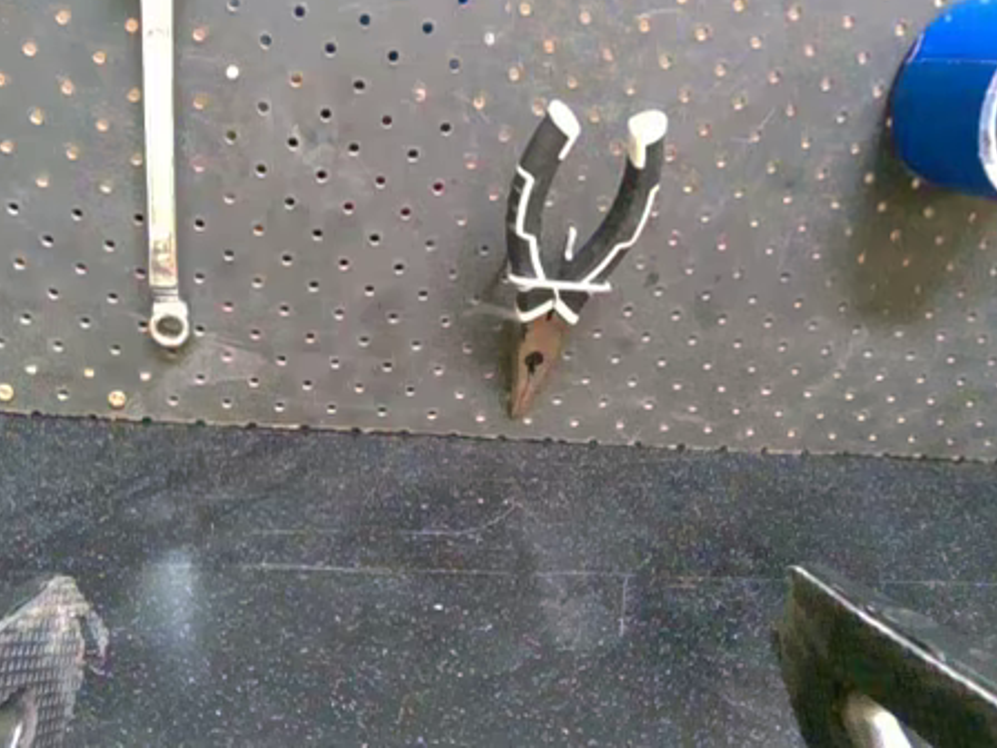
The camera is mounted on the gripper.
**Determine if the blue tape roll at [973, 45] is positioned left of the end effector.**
No

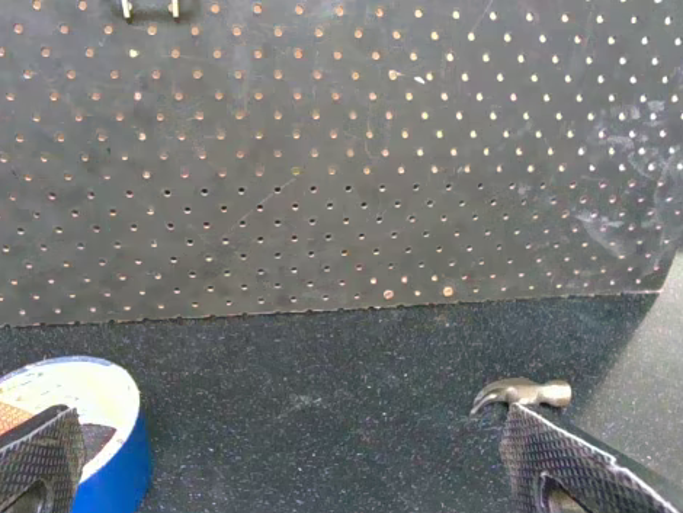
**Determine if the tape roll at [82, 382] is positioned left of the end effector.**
Yes

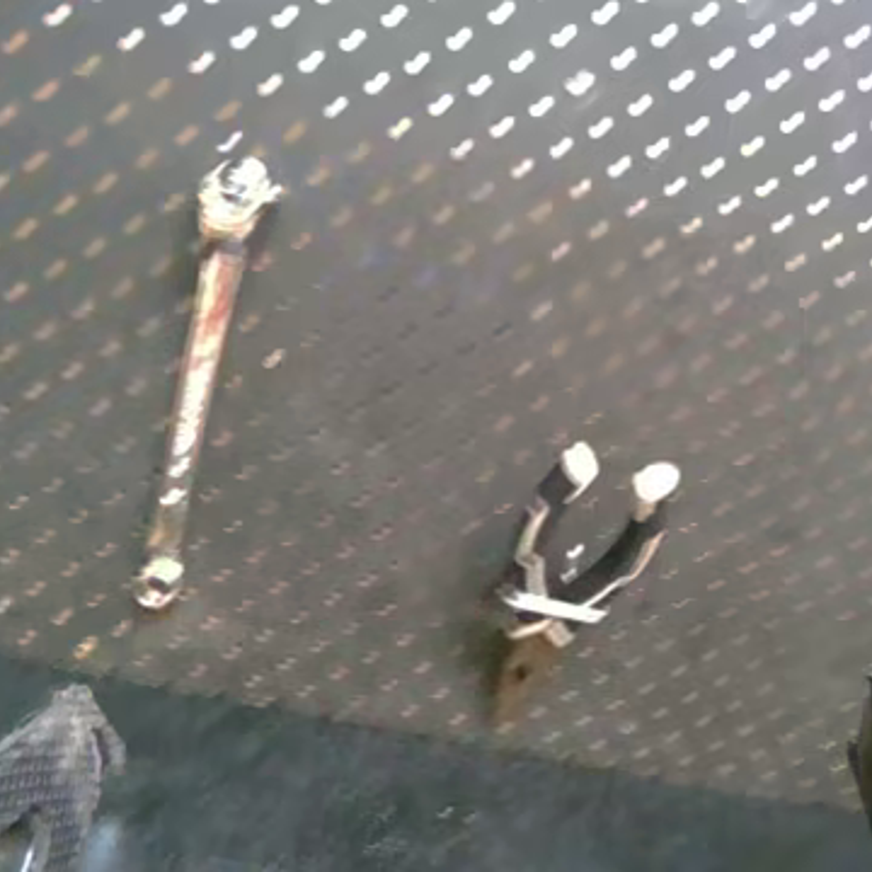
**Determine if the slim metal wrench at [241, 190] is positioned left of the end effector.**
Yes

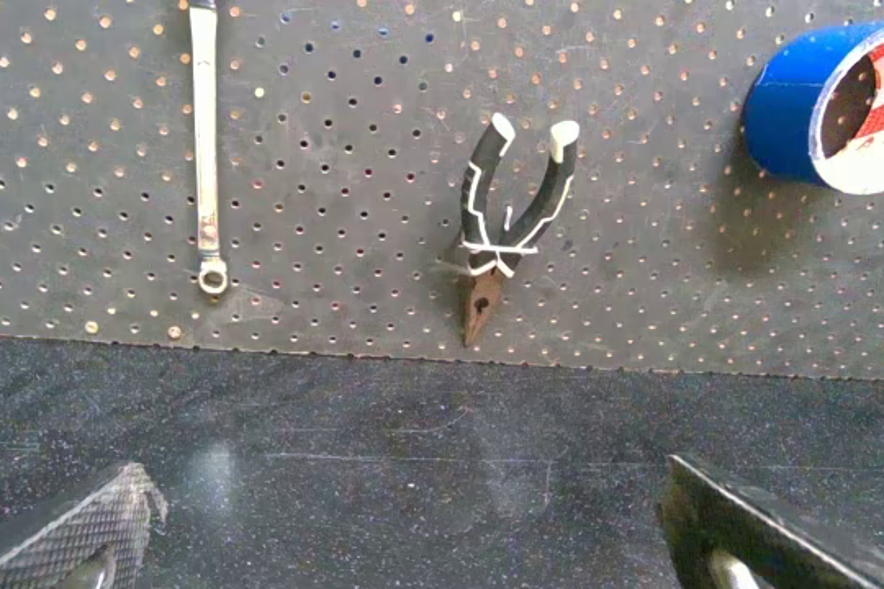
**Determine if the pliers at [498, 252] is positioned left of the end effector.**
No

